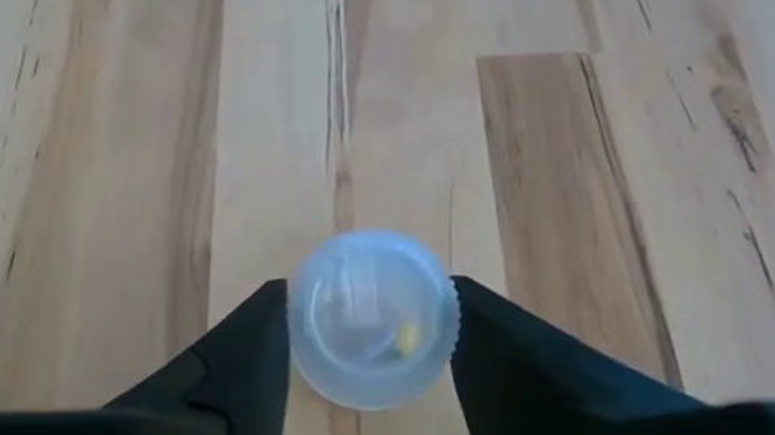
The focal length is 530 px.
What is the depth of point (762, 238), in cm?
15.6
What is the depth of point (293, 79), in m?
0.182
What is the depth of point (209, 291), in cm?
16.0
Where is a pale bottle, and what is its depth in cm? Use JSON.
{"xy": [371, 320], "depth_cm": 9.4}
